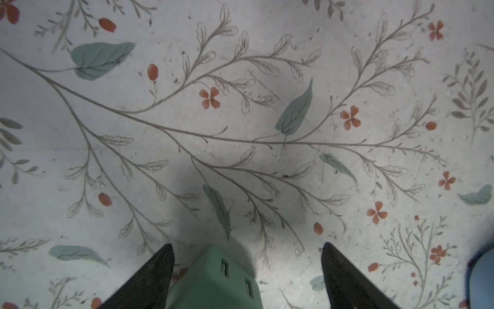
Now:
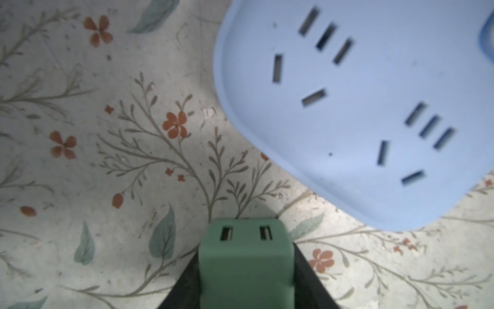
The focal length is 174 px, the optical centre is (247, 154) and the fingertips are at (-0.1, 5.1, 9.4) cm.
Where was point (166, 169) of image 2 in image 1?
[413, 272]
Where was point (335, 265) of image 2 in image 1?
out of view
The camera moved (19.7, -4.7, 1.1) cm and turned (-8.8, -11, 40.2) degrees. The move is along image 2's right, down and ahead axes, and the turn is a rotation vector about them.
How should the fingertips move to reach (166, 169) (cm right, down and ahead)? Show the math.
In image 1: (413, 272)
Lens distortion: small
Without the rotation = (413, 272) rotated by (8.8, 11, -40.2) degrees = (523, 92)
Disparity in x = 523 - 166 = 357 px
Pixels from centre = 523 - 247 = 276 px
Depth = (focal length * move right - pixels from centre * move ahead) / disparity = (174 * 19.7 - 276 * 1.1) / 357 = (3427.8 - 303.6) / 357 = 3124.2 / 357 = 8.8 cm
Right of the camera = (x - centre x) * depth / focal length = (166 - 247) * 8.8 / 174 = -4.1 cm
Down from the camera = (y - centre y) * depth / focal length = (169 - 154) * 8.8 / 174 = 0.8 cm
Offset = (right, down, depth) - fingertips = (-4.1, 0.8, 8.8) - (-0.1, 5.1, 9.4) = (-4.0, -4.3, -0.6) cm
Between the fingers? no
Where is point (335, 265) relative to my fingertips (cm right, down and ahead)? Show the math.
In image 1: out of view, so can't triangulate
Depth ~ 9.9 cm
Right of the camera ~ 5.0 cm
Down from the camera ~ 5.9 cm
Offset = (right, down, depth) - fingertips = (5.0, 5.9, 9.9) - (-0.1, 5.1, 9.4) = (5.1, 0.8, 0.5) cm
Between the fingers? no
